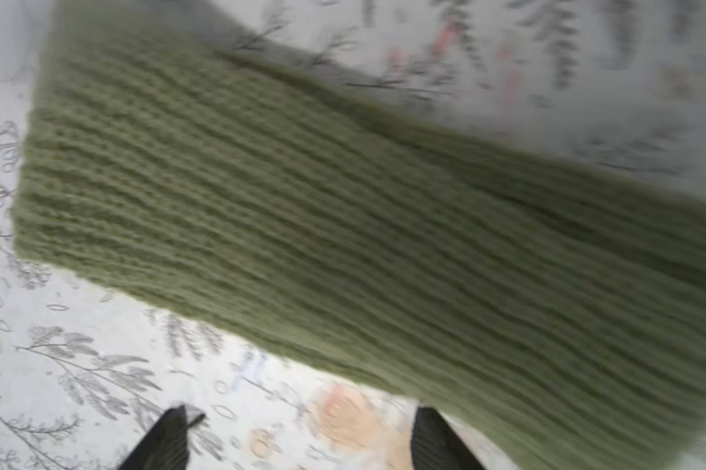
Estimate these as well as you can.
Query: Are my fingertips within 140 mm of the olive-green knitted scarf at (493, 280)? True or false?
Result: True
